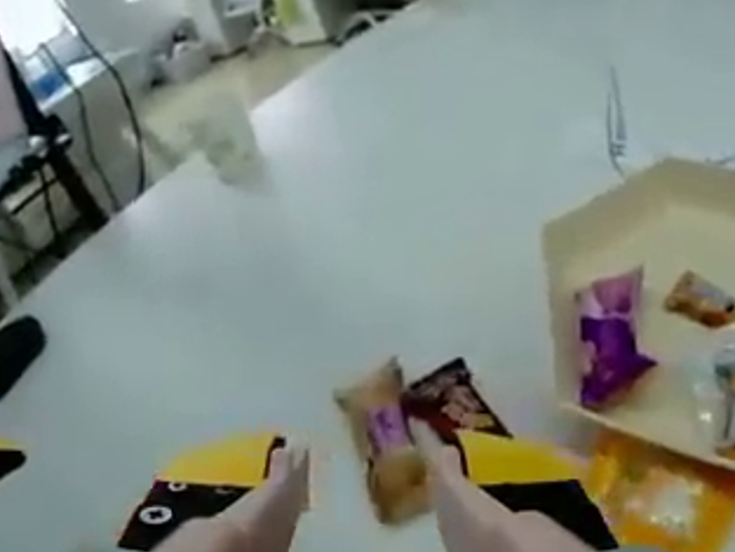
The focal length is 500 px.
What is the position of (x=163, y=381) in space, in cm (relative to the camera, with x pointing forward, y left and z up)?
(31.9, 14.0, -7.6)

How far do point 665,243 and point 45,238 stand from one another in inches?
117.19

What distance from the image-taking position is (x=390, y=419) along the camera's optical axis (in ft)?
0.759

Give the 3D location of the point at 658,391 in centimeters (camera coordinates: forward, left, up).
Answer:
(20.5, -13.8, -6.0)

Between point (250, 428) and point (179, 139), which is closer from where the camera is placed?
point (250, 428)

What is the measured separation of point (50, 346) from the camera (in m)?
0.386

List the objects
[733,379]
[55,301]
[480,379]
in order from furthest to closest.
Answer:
[55,301]
[480,379]
[733,379]

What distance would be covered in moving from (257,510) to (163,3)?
17.120ft

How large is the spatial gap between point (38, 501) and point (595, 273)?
1.275 ft

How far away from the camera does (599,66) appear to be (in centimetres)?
46.2

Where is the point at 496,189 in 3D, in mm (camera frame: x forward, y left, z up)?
(365, -98, 65)

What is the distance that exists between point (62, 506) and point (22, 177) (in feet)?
1.460

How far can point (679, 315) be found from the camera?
0.750 ft

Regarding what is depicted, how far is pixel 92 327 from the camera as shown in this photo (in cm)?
38.9

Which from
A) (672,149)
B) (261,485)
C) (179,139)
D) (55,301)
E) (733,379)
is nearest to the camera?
(261,485)

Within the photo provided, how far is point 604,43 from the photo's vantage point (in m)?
0.504

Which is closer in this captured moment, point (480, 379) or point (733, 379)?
point (733, 379)

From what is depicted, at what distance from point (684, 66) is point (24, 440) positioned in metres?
0.703

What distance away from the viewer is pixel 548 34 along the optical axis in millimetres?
568

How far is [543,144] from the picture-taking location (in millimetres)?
388

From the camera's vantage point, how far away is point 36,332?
0.385 metres

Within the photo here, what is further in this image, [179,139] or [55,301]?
[179,139]

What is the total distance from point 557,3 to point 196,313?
27.14 inches
